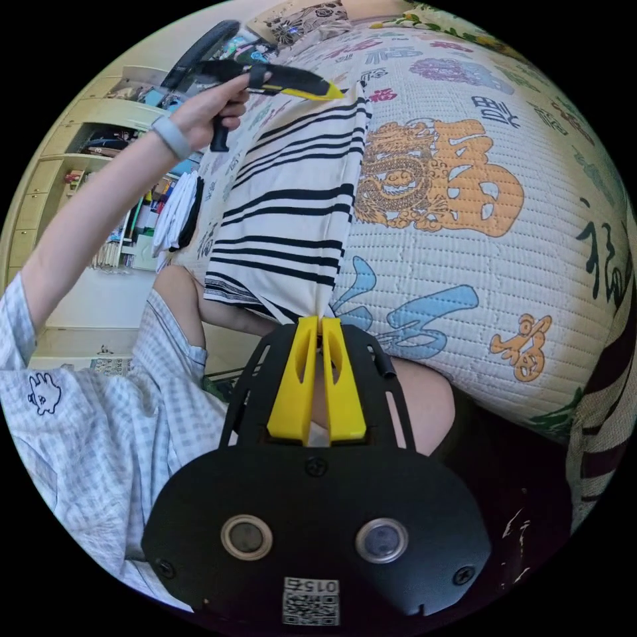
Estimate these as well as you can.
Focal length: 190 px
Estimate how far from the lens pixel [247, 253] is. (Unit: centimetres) 24.0
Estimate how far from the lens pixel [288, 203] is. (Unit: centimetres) 19.8
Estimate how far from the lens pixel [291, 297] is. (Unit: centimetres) 19.8
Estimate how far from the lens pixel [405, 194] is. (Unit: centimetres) 15.6
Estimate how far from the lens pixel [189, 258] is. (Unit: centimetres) 50.5
